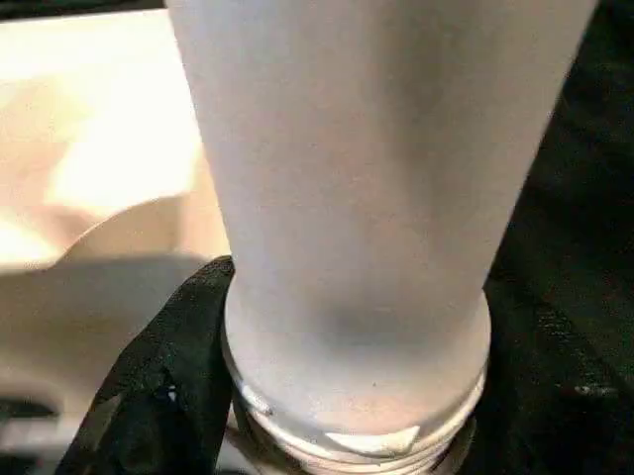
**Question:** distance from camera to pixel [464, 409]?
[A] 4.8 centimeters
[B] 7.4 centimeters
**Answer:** [B]

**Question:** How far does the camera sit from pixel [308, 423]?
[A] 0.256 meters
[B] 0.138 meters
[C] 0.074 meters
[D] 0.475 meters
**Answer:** [C]

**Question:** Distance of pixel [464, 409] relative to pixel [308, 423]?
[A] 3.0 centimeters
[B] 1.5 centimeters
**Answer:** [A]

